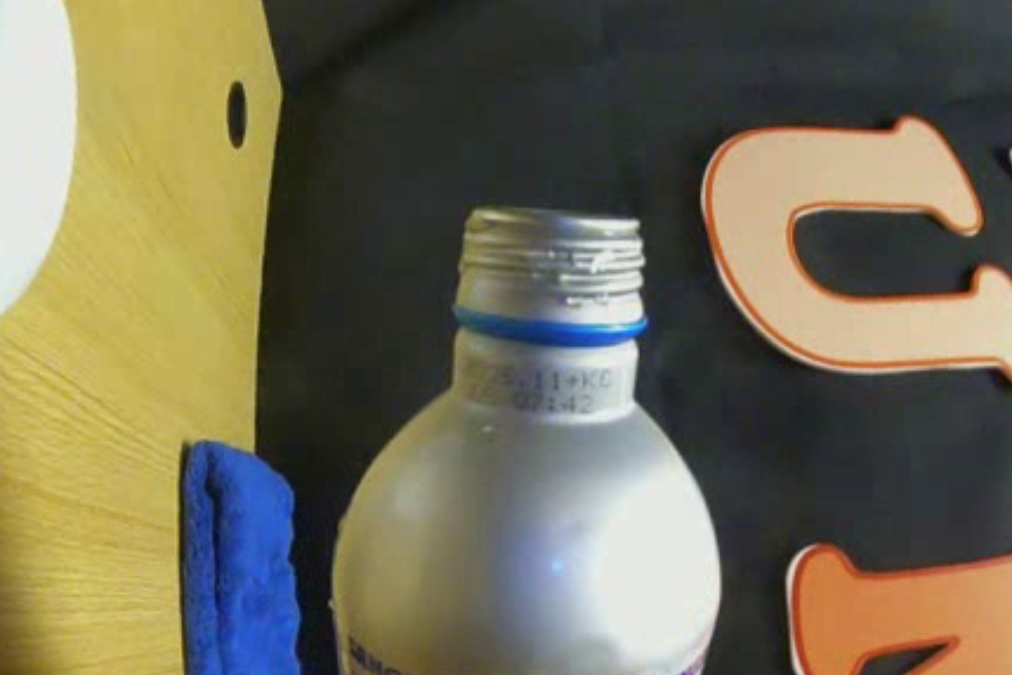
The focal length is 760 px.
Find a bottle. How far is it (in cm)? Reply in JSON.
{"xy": [522, 579], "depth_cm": 9.0}
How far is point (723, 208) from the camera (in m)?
0.588
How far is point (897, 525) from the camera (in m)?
0.494
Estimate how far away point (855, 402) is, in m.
0.530
